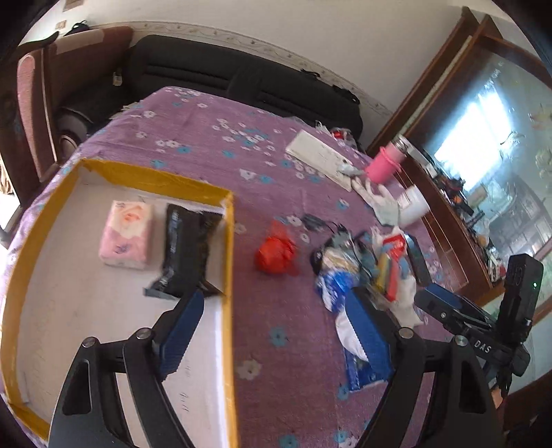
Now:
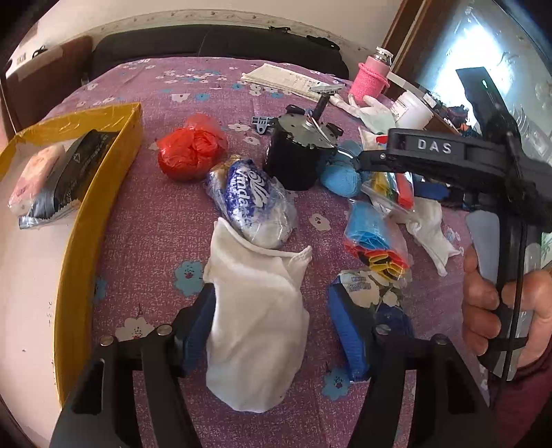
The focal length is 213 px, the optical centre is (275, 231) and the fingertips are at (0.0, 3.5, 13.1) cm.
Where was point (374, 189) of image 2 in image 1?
[374, 287]
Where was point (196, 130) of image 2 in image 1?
[283, 239]
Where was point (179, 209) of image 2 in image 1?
[269, 295]
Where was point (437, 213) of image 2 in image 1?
[411, 297]
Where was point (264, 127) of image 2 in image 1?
[313, 225]
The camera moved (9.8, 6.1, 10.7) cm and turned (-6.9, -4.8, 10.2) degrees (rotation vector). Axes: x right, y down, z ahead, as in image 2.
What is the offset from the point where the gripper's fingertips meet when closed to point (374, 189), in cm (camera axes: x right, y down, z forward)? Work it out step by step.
In image 1: (374, 287)
Lens distortion: too large to triangulate
Depth by eye ≈ 17.4 cm
Right of the camera ≈ 9.0 cm
Down from the camera ≈ -3.8 cm
Offset = (right, down, depth) - fingertips = (9.0, -3.8, 17.4) - (0.0, 3.5, 13.1) = (9.0, -7.3, 4.3) cm
Would closing now pinch that exact spot? no
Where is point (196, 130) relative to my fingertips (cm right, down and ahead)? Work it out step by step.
In image 1: (283, 239)
Lens distortion: too large to triangulate
Depth by eye ≈ 16.0 cm
Right of the camera ≈ -6.8 cm
Down from the camera ≈ -8.8 cm
Offset = (right, down, depth) - fingertips = (-6.8, -8.8, 16.0) - (0.0, 3.5, 13.1) = (-6.8, -12.3, 2.9) cm
Would closing now pinch that exact spot? no
